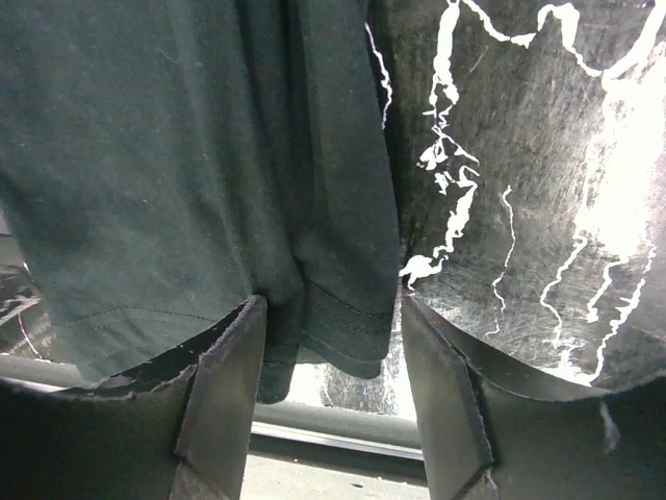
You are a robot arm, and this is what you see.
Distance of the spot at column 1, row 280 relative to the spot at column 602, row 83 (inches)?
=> About 9.8 inches, straight-line.
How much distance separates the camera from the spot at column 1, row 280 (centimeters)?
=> Around 18.6 centimeters.
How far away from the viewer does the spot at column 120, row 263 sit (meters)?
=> I'd estimate 0.168 meters.
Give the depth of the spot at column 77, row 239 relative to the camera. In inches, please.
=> 6.6 inches from the camera.
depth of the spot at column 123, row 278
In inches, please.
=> Around 6.7 inches.
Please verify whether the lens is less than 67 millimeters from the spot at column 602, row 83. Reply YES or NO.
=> NO.
